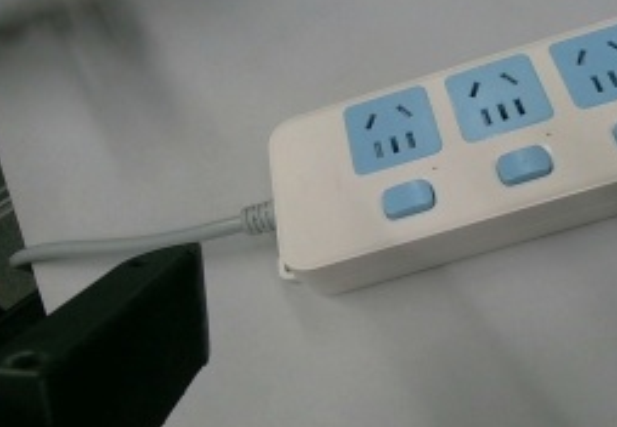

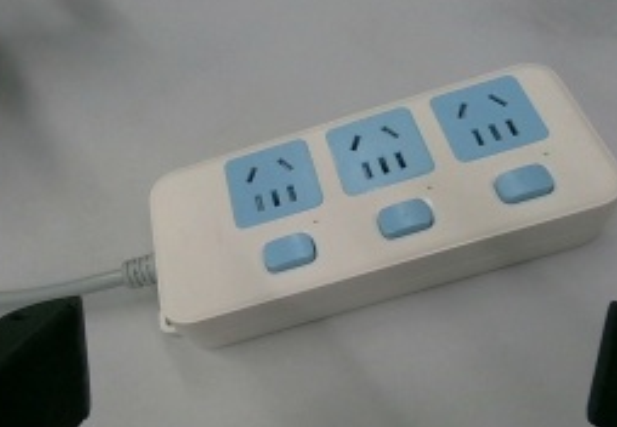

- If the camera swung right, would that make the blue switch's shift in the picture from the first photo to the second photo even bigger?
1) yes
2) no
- 1)
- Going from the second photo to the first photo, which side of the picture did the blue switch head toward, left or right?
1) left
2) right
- 2)
